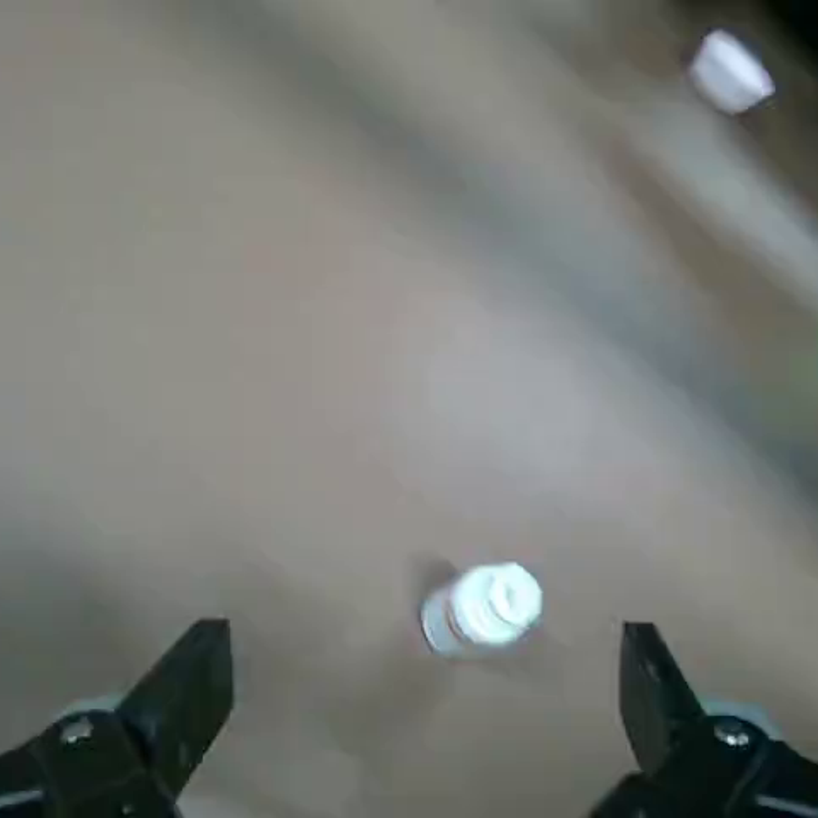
* **the small white bottle at pixel 489,605 separation from fingertips:** 12.8 centimetres
